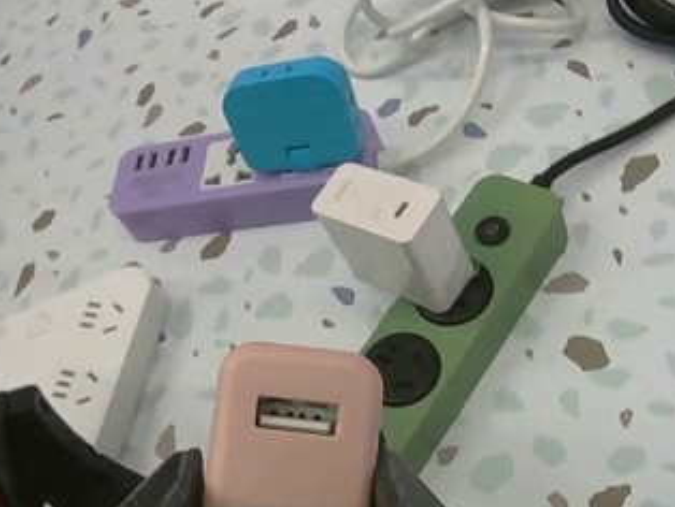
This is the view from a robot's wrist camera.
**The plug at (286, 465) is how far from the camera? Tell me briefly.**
12.2 cm from the camera.

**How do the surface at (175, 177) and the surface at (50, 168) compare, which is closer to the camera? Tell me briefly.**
Pretty sure it's the surface at (175, 177).

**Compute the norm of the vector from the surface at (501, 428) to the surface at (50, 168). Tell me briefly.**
Somewhere around 36.8 cm.

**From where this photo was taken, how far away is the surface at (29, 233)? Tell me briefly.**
Approximately 55.4 cm.

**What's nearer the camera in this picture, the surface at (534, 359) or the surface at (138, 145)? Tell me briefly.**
The surface at (534, 359) is closer.

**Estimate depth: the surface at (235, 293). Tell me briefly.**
That's 46.9 cm.

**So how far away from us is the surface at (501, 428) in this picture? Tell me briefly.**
The surface at (501, 428) sits about 37.6 cm away.

